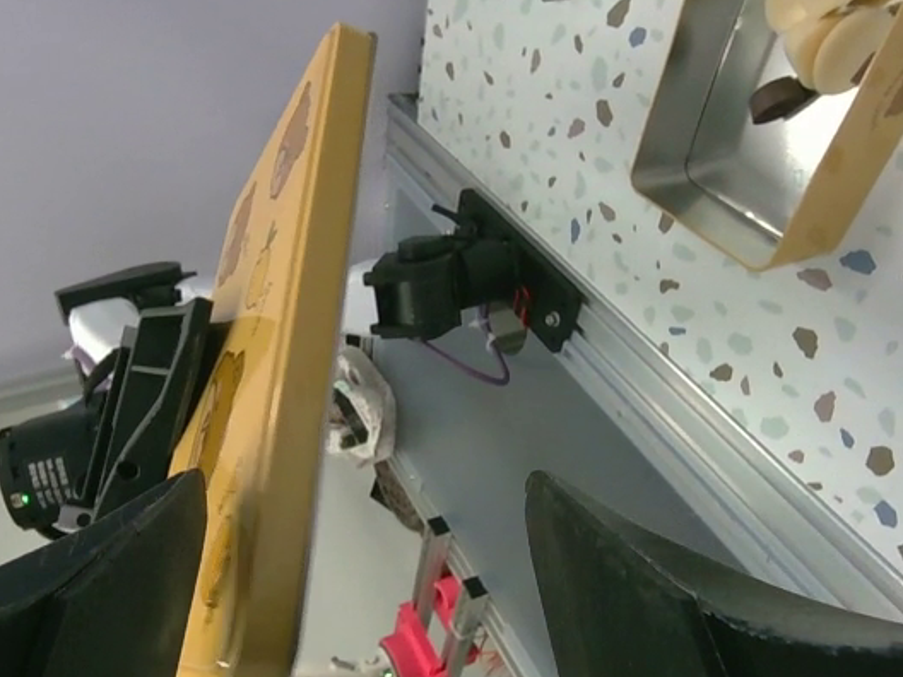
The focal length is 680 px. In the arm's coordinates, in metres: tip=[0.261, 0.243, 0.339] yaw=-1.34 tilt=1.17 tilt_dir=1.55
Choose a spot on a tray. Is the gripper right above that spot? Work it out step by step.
Tray: pixel (729, 176)
Where the gripper would land: (366, 472)
Error right in the picture ≈ -0.189 m (measured in the arm's xy plane; from this camera angle, the point appears right of the landing spot)
Error up in the picture ≈ -0.040 m (measured in the arm's xy plane; from this camera angle, the point appears above the landing spot)
Picture right, in the arm's axes = (cos(yaw), sin(yaw)) = (cos(-1.34), sin(-1.34)) = (0.229, -0.973)
Picture up, in the arm's axes = (-sin(yaw), cos(yaw)) = (0.973, 0.229)
Move = error right × picture right + error up × picture up = -0.189 × (0.229, -0.973) + (-0.040) × (0.973, 0.229) = (-0.082, 0.175) m
New position = tip + move = (0.261, 0.243) + (-0.082, 0.175) = (0.179, 0.418) m
Distance to move = √((-0.082)² + 0.175²) = 0.193 m
Lined up (within 0.02 m)? 0.193 ≥ 0.02, so no
